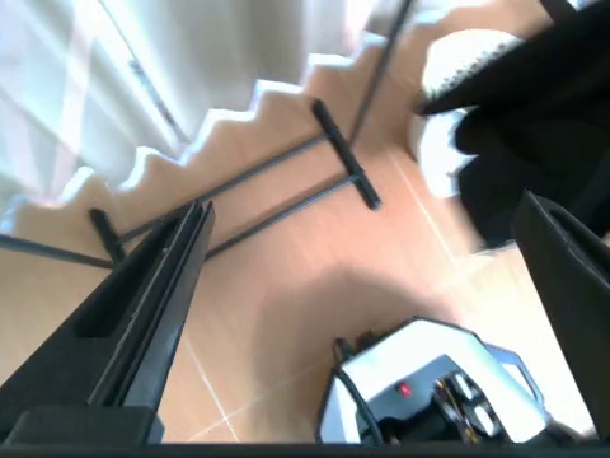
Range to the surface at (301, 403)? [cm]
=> That's 121.1 centimeters.
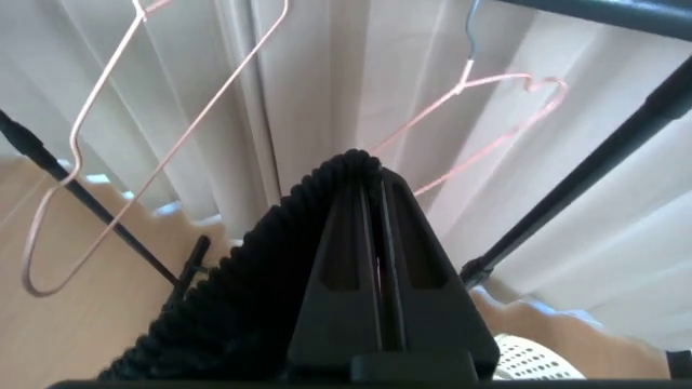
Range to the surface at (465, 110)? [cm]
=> That's 59.9 centimeters.
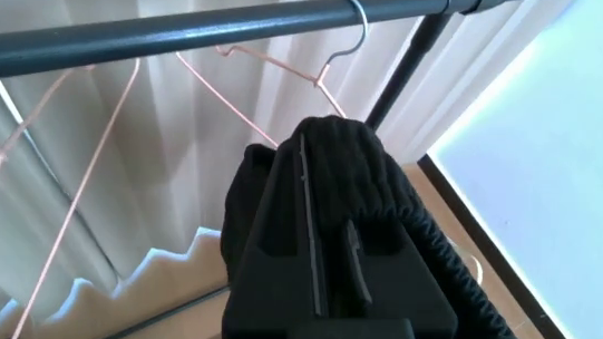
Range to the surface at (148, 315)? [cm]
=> That's 119.9 centimeters.
